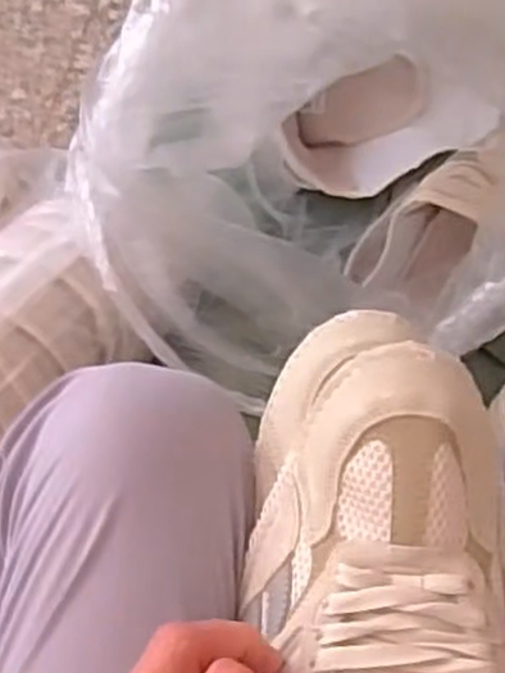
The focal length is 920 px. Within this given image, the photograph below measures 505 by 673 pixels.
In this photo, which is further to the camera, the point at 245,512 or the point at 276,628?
the point at 245,512

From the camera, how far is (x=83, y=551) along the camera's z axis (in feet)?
1.213

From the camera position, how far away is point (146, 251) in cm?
64.7

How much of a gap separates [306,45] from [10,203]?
11.08 inches

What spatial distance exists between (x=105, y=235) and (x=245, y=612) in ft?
1.108

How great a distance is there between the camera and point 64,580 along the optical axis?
36.9 centimetres

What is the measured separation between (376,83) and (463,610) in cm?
54.9

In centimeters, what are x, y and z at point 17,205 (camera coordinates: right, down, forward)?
(-19.5, -10.7, 78.4)

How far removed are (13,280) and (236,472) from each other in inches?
12.98

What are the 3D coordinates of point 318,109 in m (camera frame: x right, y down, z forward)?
(0.057, -0.192, 0.815)

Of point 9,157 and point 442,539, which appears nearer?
point 442,539

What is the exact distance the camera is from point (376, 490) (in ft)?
1.138

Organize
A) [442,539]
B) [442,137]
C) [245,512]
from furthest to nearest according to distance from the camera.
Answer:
[442,137]
[245,512]
[442,539]

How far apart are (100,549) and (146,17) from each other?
1.142ft

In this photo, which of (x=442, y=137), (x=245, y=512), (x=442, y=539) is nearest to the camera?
(x=442, y=539)

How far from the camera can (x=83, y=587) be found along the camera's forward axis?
365mm

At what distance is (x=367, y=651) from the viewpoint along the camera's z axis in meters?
0.326

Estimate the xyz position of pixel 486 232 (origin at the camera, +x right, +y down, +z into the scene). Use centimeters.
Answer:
(16.9, -7.4, 67.9)

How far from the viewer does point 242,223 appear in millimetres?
661

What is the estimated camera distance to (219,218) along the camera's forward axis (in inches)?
25.73

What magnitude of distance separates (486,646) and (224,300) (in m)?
0.391

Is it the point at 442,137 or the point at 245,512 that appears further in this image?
the point at 442,137

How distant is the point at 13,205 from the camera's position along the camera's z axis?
0.783 meters
